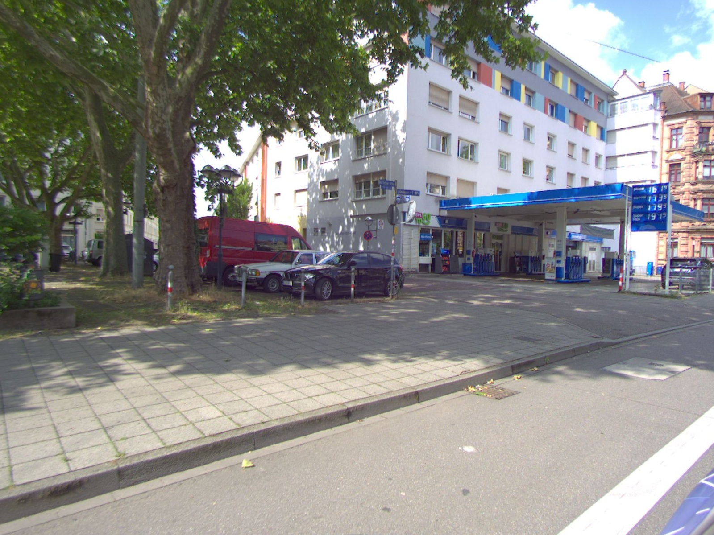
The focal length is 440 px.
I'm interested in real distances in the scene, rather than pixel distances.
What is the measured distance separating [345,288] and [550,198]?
15.8m

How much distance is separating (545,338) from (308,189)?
94.0 ft

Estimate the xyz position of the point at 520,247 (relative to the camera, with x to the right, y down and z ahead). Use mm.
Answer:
(13452, -1573, 36437)

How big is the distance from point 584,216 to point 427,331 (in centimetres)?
2866

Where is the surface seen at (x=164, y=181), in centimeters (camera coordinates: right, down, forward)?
(-438, -188, 1011)

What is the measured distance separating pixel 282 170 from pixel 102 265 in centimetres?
2507

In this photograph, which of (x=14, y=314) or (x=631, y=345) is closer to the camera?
(x=14, y=314)

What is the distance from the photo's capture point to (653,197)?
17.5 metres

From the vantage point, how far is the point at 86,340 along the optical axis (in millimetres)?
6336

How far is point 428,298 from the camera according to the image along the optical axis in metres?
13.4

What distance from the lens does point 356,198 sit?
30786mm

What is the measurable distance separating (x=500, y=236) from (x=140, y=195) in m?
27.9

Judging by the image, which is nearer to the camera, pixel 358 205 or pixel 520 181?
pixel 358 205

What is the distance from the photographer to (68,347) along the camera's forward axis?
590cm

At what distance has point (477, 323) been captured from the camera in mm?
9495

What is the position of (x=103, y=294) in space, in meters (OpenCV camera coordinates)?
(-6.77, 0.68, 11.87)

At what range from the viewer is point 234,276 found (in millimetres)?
14548

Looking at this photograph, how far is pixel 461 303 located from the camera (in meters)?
12.7

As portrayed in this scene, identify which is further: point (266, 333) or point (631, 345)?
point (631, 345)

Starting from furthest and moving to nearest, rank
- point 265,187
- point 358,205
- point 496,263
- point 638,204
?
point 265,187 > point 496,263 > point 358,205 > point 638,204

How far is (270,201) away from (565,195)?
26662 mm

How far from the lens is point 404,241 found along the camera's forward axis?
27505 millimetres

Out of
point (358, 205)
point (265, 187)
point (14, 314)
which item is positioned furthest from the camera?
point (265, 187)
